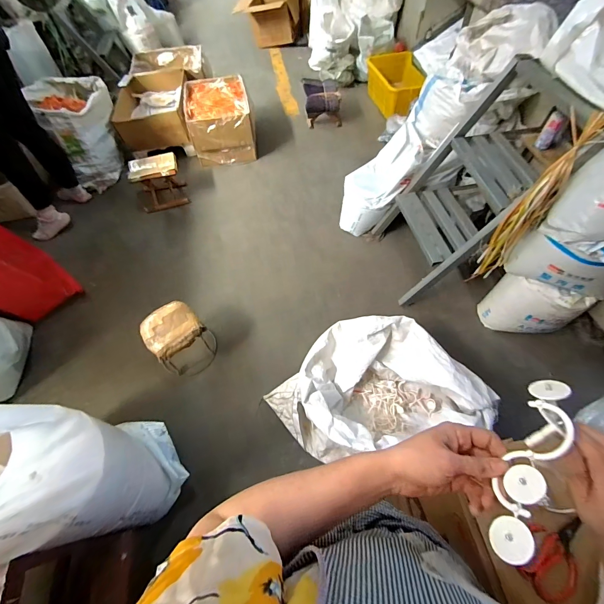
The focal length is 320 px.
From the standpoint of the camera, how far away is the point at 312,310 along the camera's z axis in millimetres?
1650

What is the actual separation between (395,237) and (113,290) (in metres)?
1.49

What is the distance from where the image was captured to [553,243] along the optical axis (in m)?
1.16

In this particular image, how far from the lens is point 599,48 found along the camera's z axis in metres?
0.98

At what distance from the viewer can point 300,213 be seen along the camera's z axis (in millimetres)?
1968

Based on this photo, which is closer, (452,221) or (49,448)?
(49,448)

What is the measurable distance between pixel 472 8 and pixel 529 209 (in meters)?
1.53

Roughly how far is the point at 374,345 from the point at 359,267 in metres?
0.53

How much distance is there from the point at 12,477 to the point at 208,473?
75.6 cm

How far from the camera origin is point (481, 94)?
1.36 metres

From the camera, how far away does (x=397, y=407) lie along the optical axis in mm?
1337

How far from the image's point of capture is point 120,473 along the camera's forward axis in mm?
907

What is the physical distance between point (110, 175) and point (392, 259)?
71.35 inches

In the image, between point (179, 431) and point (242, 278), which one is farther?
point (242, 278)

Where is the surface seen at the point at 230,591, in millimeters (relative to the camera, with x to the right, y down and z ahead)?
(-50, 203, 225)

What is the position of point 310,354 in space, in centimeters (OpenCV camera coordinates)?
(3.5, 22.6, 139.2)

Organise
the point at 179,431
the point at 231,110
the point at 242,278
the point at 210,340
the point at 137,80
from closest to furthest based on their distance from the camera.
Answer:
the point at 179,431 < the point at 210,340 < the point at 242,278 < the point at 231,110 < the point at 137,80

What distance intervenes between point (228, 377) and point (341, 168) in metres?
1.53

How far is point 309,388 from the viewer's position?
1.26m

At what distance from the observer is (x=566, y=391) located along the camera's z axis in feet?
1.08

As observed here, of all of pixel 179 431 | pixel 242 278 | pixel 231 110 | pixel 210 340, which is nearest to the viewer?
pixel 179 431

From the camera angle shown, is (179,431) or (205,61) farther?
(205,61)

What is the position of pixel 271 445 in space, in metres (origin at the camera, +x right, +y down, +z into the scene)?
(-0.125, 0.594, 1.328)
